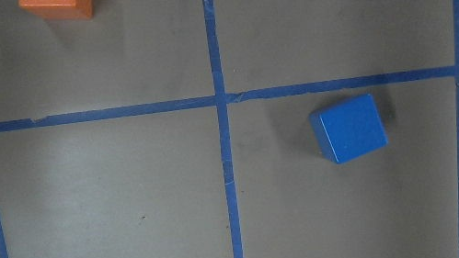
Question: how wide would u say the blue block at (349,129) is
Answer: 59 mm.

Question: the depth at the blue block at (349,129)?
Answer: 380 mm.

